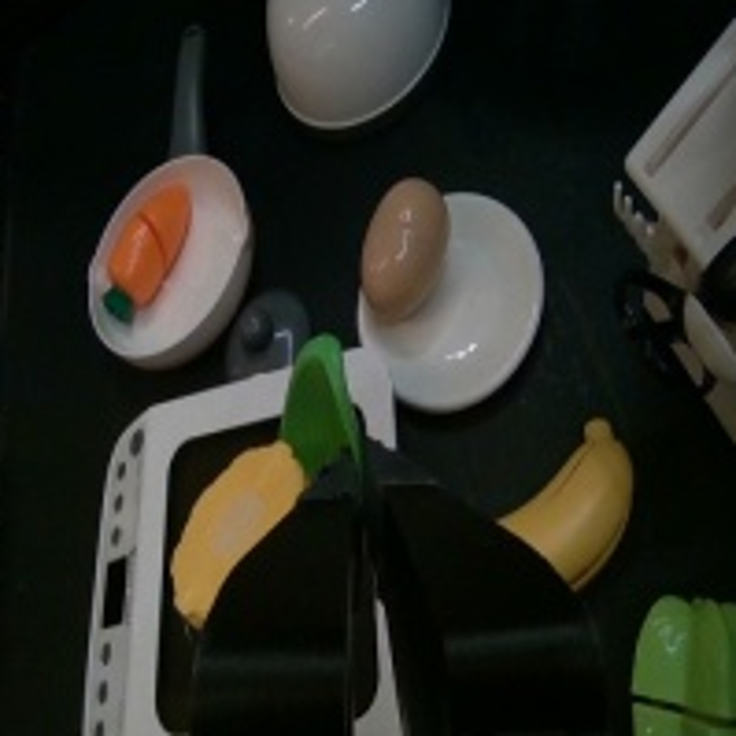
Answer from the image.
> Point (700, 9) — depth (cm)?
34.2 centimetres
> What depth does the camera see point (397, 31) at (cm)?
36.0 centimetres
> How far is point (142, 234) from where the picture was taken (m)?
0.378 metres
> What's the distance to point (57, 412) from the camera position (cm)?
39.1 centimetres
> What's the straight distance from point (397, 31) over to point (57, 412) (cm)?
29.5 centimetres
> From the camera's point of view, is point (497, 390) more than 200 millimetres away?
Yep
